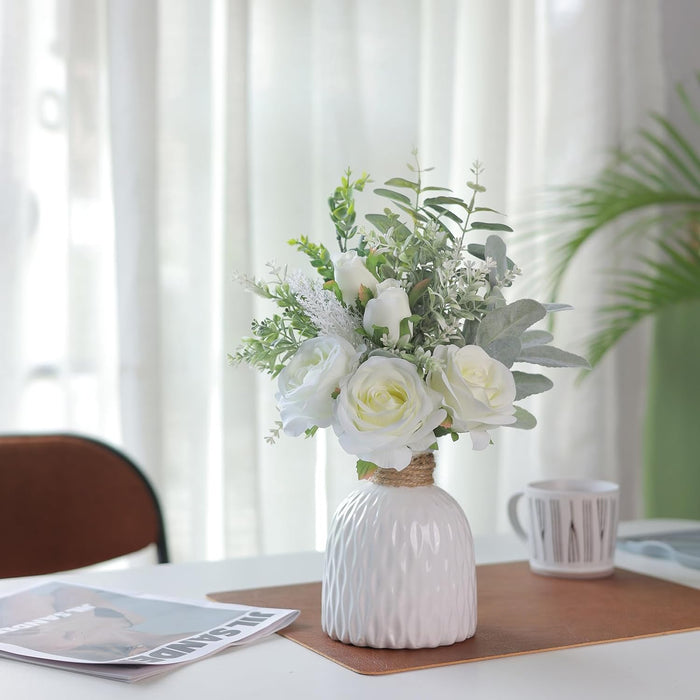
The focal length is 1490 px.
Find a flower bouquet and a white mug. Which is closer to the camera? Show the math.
Flower bouquet: pixel (400, 395), depth ≈ 107.7 cm
White mug: pixel (569, 526), depth ≈ 134.6 cm
Depths: 107.7 < 134.6
Closer: flower bouquet
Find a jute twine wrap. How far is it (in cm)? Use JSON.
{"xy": [408, 473], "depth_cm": 113.7}
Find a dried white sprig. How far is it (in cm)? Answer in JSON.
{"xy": [325, 308], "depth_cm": 110.2}
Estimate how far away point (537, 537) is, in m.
1.372
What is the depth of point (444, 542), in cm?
111.7
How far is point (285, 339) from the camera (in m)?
1.131
